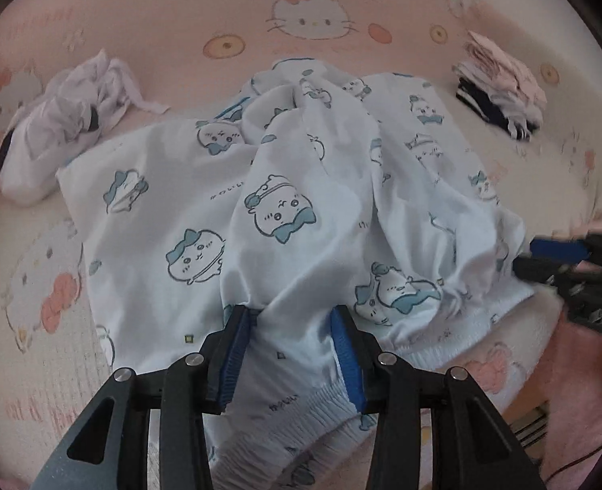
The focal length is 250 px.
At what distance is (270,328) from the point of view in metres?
0.11

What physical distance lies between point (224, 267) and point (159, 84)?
348mm

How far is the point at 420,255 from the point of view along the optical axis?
0.13 meters

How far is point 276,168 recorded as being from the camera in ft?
0.50

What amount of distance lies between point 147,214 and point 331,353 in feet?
0.46

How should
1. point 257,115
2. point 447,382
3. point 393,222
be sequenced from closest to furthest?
point 447,382
point 393,222
point 257,115

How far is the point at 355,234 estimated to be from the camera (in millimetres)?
125

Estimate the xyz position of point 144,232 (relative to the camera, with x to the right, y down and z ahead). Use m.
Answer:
(-0.101, -0.009, 0.138)

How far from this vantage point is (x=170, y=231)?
0.468 feet

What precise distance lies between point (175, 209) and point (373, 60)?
17.44 inches

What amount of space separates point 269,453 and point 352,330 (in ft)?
0.24

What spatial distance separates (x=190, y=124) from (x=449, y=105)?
376 millimetres

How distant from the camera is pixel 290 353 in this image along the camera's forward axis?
0.365 ft

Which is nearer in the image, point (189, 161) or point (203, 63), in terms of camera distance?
point (189, 161)

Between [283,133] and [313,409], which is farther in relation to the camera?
[283,133]

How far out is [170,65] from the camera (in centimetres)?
29.3

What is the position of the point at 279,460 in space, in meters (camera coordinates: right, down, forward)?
(-0.009, 0.101, 0.084)

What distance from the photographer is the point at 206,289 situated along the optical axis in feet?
0.41

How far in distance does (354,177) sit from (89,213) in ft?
0.63

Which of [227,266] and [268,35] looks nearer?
[227,266]

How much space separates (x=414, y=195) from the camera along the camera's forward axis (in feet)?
0.50

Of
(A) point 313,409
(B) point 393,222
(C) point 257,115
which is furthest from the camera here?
(C) point 257,115

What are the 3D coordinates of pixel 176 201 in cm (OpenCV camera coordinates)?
(-8.2, -3.0, 15.0)
